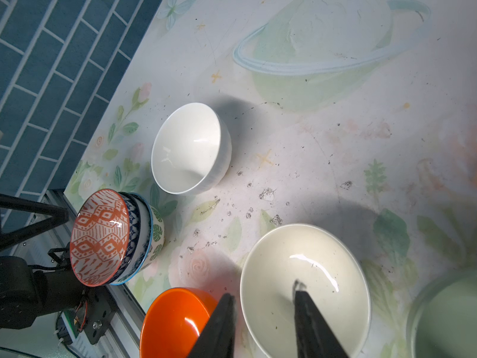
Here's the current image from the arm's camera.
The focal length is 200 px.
How far forward of the tool tip is the white bowl at 192,144, along the tool axis? I need it in centimeters.

24.1

Across and up/down, how far is the white bowl at 192,144 from where the TCP is pointing? I need it in centimeters. Count right and down as positive.

-10.5, 0.0

